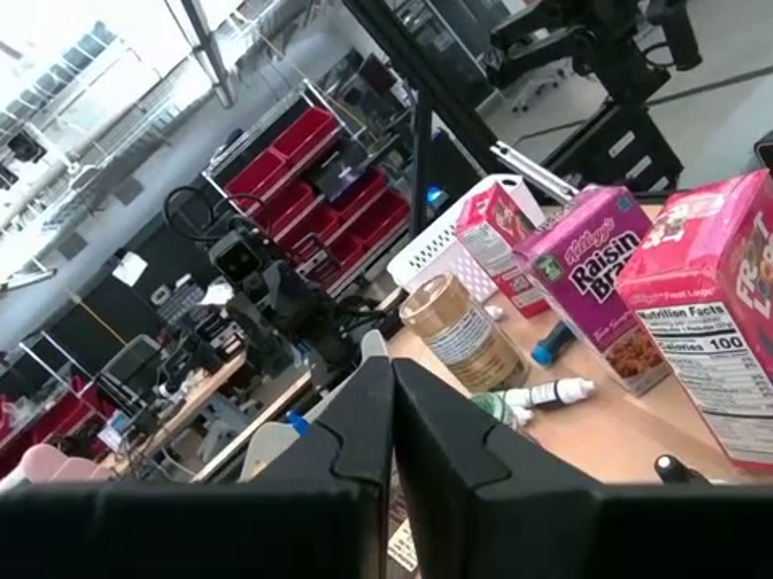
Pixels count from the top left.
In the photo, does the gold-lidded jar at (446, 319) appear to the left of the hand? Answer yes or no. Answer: No.
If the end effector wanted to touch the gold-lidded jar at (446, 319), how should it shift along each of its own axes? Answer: Right by 7.1 cm; down by 10.8 cm; forward by 29.5 cm.
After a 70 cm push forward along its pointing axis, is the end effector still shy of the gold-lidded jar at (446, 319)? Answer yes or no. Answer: No.
